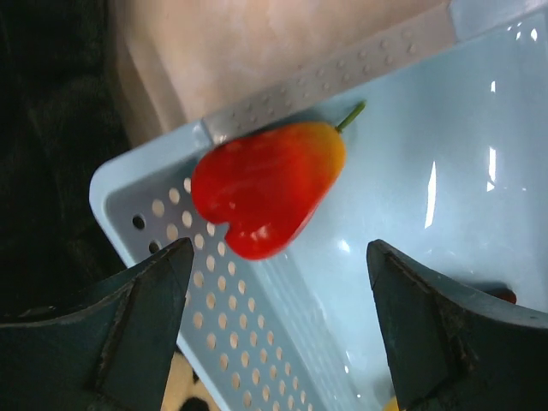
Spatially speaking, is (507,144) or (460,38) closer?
(460,38)

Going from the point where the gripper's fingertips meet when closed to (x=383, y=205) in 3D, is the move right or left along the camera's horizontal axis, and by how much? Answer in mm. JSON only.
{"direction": "right", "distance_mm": 60}

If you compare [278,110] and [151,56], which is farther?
[151,56]

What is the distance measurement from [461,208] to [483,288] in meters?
0.055

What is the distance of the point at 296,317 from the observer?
0.244 metres

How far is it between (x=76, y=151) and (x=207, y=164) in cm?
6.6

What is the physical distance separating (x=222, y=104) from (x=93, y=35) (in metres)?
0.070

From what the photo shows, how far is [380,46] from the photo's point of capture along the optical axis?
92mm

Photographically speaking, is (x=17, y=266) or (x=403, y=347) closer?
(x=403, y=347)

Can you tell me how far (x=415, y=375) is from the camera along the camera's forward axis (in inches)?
3.81

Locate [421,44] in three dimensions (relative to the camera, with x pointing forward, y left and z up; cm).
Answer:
(8.9, -3.9, 4.4)

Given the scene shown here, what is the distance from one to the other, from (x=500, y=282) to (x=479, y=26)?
0.166 meters

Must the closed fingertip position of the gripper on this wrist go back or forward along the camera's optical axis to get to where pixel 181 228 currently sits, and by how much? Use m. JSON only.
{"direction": "forward", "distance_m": 0.032}

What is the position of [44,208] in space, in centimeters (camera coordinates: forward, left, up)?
(15.9, 11.2, -0.1)

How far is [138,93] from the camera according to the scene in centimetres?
20.4

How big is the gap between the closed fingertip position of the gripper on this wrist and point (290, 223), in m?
0.016

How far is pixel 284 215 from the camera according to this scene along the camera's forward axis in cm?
15.7

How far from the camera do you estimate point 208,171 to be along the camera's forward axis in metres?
0.155

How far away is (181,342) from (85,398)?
9.4 cm

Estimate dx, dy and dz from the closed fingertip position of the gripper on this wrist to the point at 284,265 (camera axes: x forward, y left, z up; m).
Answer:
(0.078, -0.003, -0.021)

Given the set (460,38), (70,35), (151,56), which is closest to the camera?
(460,38)

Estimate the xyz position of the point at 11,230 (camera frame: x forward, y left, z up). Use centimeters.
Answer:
(14.7, 11.9, -1.1)

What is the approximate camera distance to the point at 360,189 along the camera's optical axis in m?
0.194

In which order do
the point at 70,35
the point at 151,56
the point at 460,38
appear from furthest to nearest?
1. the point at 151,56
2. the point at 70,35
3. the point at 460,38

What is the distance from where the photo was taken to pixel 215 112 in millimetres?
110

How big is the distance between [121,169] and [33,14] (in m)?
0.080

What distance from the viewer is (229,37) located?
179mm
